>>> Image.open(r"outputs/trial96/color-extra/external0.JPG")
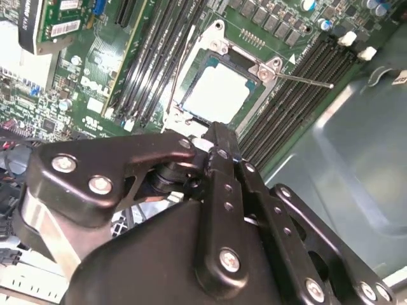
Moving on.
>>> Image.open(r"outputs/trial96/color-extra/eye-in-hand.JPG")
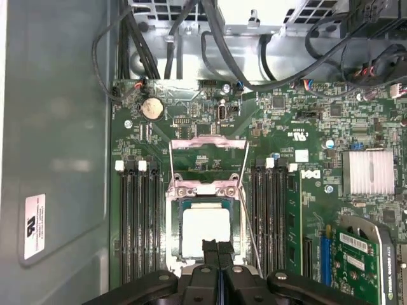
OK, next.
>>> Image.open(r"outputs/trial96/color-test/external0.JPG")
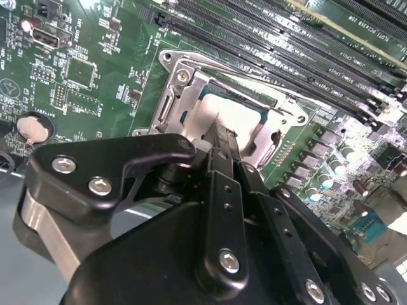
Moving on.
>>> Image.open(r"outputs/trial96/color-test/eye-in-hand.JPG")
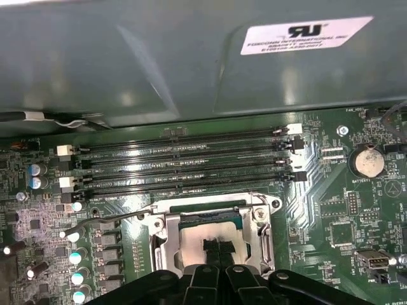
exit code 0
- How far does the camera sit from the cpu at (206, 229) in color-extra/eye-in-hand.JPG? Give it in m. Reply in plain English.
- About 0.231 meters from the camera.
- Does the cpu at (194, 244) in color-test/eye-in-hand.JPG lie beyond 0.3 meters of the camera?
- No.
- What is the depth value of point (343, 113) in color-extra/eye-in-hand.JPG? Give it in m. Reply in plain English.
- The camera is 0.251 meters from point (343, 113) in color-extra/eye-in-hand.JPG.
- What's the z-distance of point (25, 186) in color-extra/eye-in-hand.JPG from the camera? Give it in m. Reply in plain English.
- 0.121 meters, roughly.
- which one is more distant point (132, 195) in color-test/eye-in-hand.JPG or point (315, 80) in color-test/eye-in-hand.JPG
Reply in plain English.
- Point (132, 195) in color-test/eye-in-hand.JPG is more distant.
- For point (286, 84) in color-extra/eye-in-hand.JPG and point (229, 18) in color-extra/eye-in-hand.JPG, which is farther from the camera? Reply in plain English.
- Point (286, 84) in color-extra/eye-in-hand.JPG lies farther out.
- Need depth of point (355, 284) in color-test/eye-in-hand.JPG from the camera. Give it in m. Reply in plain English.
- About 0.177 meters from the camera.
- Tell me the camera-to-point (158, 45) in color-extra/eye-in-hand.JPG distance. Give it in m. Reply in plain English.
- Approximately 0.264 meters.
